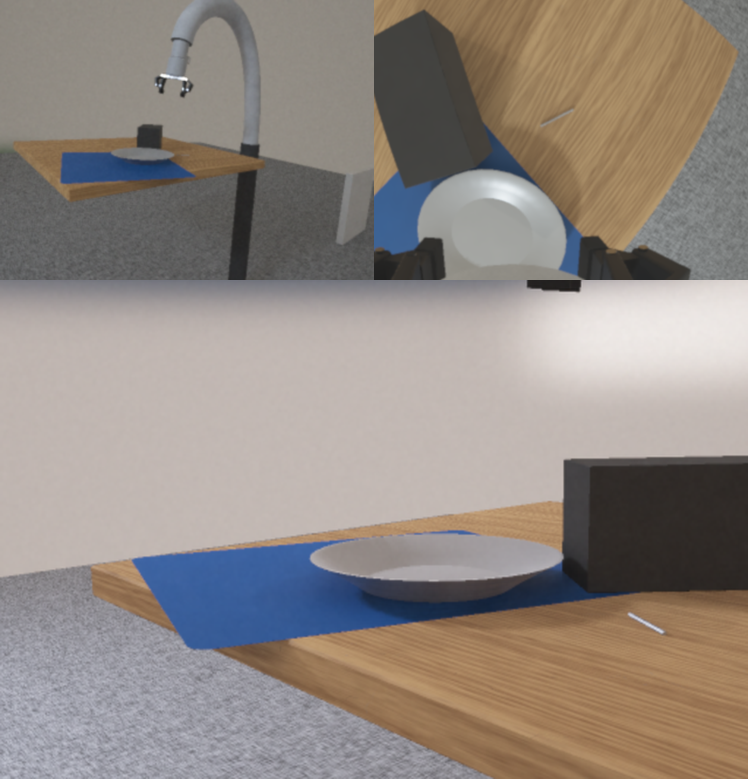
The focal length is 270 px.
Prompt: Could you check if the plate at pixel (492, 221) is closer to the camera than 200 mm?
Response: no

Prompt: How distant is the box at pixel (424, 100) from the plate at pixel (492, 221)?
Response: 187 mm

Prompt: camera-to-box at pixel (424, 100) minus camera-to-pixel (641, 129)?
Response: -118 mm

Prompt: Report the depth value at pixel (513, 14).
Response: 308 mm

